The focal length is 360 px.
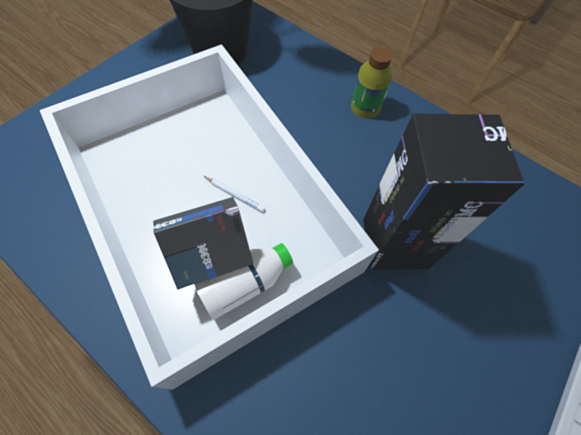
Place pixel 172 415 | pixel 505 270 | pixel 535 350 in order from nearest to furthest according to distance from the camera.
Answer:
1. pixel 172 415
2. pixel 535 350
3. pixel 505 270

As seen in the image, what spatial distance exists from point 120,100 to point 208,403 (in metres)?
0.410

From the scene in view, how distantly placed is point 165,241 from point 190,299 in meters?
0.112

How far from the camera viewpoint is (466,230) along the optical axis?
0.365 metres

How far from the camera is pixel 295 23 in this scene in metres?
1.989

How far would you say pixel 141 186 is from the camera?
0.507 meters

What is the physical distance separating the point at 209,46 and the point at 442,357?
1.794 ft

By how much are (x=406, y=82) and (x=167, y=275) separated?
1.715 m

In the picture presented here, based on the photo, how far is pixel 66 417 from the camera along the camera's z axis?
3.634 ft

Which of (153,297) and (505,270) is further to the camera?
(505,270)

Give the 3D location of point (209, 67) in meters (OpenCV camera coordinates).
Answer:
(-0.121, -0.225, 0.546)

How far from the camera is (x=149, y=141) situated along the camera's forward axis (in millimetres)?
543

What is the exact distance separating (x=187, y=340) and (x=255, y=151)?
27.7 centimetres

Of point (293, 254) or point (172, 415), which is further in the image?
point (293, 254)

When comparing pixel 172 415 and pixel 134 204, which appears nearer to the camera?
pixel 172 415

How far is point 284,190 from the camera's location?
51.2 cm

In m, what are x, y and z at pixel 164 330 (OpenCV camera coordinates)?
(-0.145, 0.130, 0.421)

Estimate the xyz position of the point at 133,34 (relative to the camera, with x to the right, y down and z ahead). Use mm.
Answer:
(-822, -958, 1905)

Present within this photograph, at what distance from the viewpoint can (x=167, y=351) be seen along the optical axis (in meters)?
0.408

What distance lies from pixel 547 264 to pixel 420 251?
20.2 centimetres

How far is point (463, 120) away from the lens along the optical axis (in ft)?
1.031

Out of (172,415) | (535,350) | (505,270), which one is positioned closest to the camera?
(172,415)

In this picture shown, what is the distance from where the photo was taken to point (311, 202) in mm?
479
